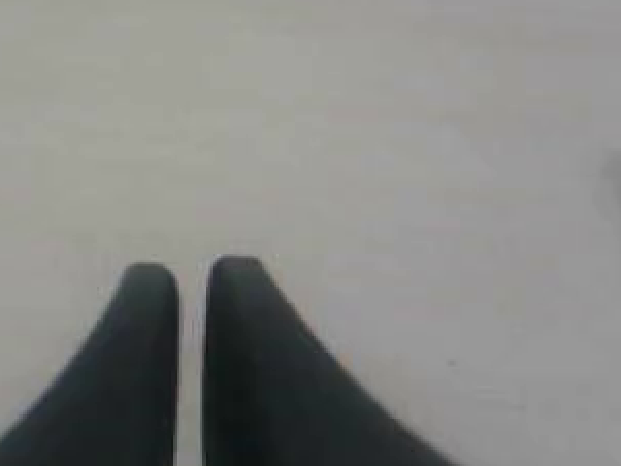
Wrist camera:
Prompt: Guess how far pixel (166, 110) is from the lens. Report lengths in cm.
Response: 50.3 centimeters.

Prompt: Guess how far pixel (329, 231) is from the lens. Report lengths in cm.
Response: 45.0 centimeters.

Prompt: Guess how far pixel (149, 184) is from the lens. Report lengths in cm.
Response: 45.2 centimeters.

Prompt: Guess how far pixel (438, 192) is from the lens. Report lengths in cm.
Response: 48.6 centimeters.

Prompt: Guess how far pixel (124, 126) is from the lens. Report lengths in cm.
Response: 48.5 centimeters.

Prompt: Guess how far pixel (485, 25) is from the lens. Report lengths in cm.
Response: 64.2 centimeters.

